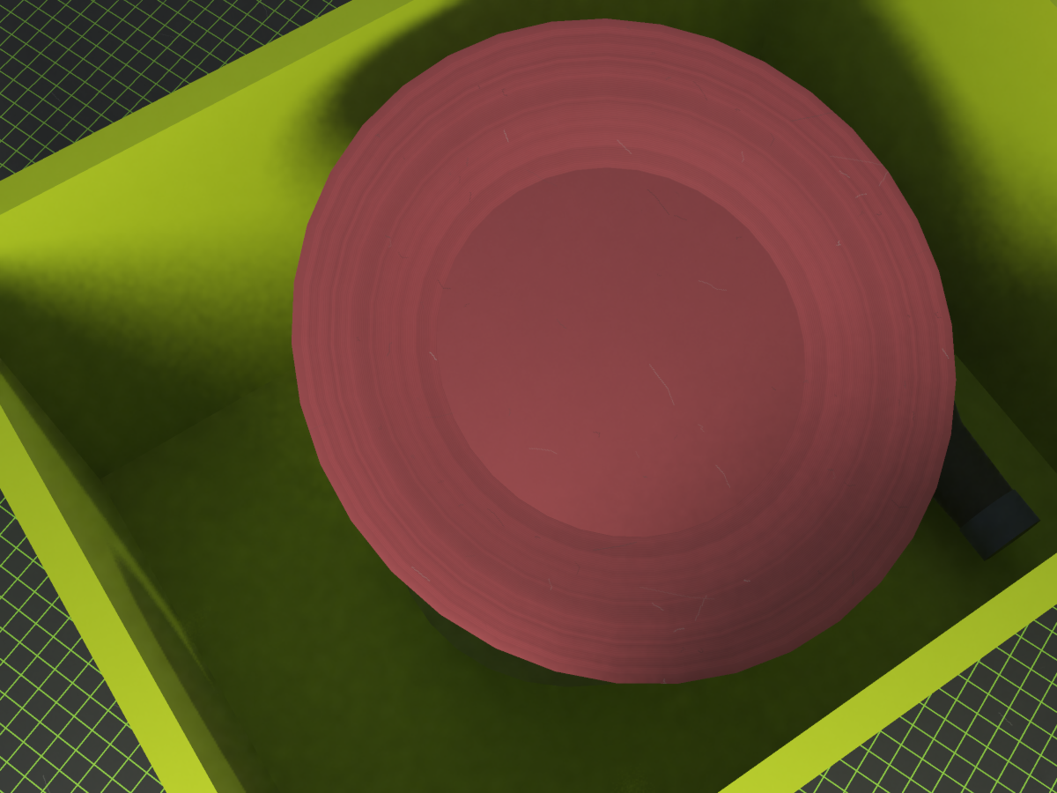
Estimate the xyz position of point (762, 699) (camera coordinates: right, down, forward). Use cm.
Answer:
(10.3, 13.3, 61.5)

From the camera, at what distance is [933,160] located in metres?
0.61

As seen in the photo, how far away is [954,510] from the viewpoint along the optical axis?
0.61m

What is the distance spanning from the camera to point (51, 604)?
630 millimetres

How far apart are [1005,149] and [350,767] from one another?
37.5cm

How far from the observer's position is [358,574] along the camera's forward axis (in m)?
0.64

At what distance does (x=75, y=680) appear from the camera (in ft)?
2.03

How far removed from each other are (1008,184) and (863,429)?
0.15m

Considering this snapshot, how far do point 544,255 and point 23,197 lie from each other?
17.6cm

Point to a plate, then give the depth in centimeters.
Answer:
(623, 351), 49.1 centimeters

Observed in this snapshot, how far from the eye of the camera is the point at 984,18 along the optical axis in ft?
1.74

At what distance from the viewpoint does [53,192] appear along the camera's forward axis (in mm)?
463

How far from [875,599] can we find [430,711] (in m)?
0.21

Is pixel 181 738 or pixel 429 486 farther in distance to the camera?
pixel 429 486

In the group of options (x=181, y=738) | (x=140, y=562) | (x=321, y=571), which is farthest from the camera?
(x=321, y=571)

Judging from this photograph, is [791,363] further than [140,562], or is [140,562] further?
[140,562]

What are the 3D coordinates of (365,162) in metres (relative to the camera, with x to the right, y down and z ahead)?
(-0.055, -0.079, 0.471)

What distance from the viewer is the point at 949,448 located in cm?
61.3
